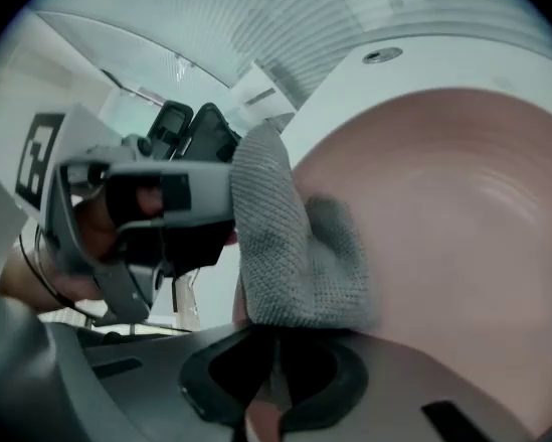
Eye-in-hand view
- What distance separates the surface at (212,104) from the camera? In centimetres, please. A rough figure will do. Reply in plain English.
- Close to 65 centimetres.
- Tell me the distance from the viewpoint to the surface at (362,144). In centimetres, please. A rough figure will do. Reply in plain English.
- It's roughly 9 centimetres from the lens.
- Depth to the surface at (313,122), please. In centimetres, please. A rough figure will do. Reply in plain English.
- I'd estimate 18 centimetres.
